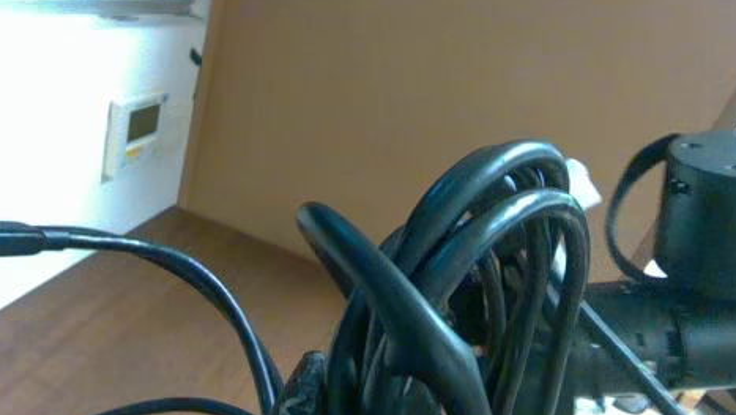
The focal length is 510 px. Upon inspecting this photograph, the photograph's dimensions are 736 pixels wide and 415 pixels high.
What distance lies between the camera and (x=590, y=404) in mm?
241

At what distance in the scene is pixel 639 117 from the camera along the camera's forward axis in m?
0.808

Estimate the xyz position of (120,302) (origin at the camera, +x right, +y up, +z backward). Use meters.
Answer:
(-0.365, -0.139, -0.752)

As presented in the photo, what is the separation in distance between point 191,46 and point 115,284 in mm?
421

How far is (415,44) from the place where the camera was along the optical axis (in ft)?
2.773

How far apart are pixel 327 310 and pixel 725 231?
0.729 metres

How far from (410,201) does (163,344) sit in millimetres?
474

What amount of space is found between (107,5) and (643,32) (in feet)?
2.573

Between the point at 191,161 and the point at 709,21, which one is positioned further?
the point at 191,161

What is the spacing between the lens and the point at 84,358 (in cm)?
64.5

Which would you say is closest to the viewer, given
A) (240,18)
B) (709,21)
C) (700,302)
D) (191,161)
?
(700,302)

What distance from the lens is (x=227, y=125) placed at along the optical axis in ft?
3.188

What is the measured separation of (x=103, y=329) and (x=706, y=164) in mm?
721

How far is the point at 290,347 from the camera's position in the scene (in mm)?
776

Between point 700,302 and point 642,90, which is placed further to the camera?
point 642,90

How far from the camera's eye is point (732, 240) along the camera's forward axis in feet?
0.706

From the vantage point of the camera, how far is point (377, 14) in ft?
2.763

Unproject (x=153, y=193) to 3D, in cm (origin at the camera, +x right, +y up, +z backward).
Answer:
(-39.8, 2.6, -94.7)

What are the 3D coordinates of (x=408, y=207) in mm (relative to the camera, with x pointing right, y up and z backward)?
(75, 0, -943)

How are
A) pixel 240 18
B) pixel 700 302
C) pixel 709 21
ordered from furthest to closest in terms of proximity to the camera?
pixel 240 18 → pixel 709 21 → pixel 700 302

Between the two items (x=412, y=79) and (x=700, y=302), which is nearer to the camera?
(x=700, y=302)

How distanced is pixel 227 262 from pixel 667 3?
821 millimetres

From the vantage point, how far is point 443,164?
900mm
